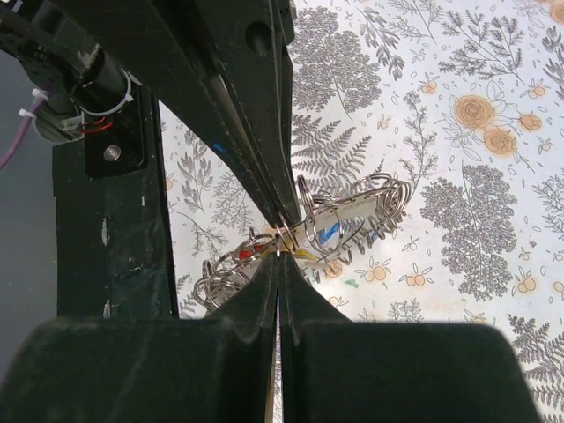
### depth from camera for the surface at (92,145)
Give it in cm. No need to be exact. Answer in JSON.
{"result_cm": 39}

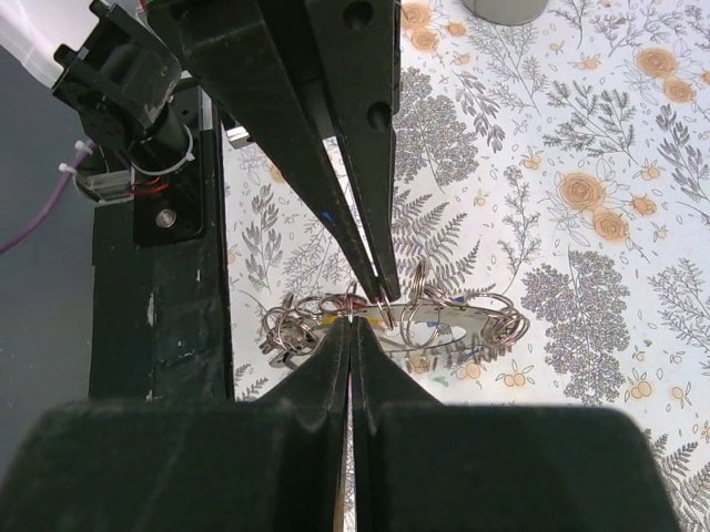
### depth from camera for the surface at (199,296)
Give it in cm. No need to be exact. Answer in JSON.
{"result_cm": 40}

